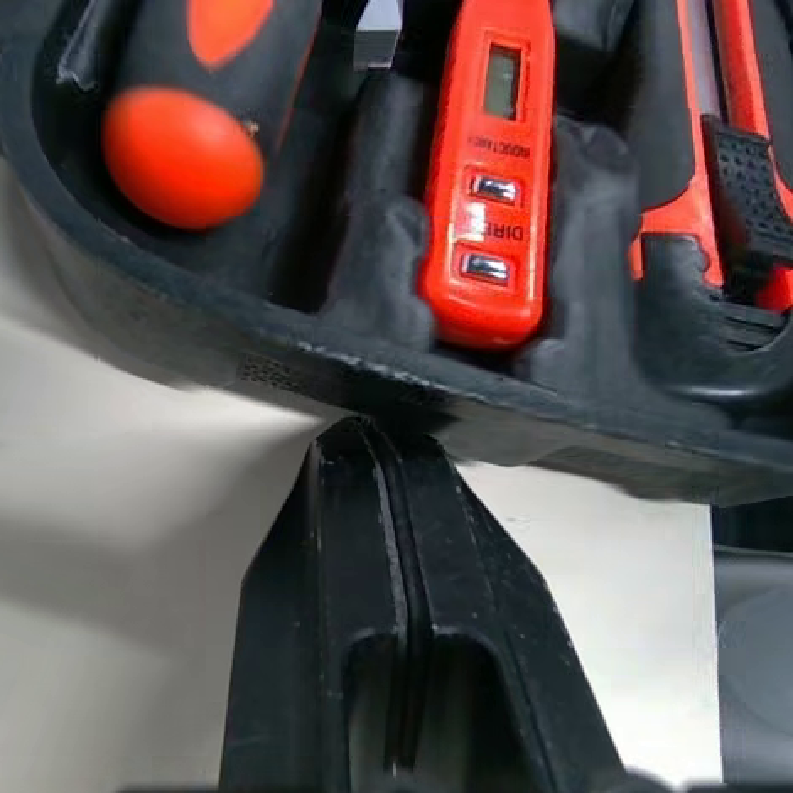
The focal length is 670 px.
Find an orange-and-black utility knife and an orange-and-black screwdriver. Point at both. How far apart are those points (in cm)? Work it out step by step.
Orange-and-black utility knife: at (728, 253), depth ≈ 11.0 cm
Orange-and-black screwdriver: at (210, 71), depth ≈ 8.8 cm
Difference across the image ≈ 8.5 cm
Depth difference = 11.0 − 8.8 = 2.2 cm
Straight-line distance = √(difference across the image² + depth difference²) = √(8.5² + 2.2²) = 8.8 cm
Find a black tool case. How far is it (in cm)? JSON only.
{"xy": [304, 336], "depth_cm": 7.4}
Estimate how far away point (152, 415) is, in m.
0.098
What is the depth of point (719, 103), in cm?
12.7
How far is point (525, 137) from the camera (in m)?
0.101
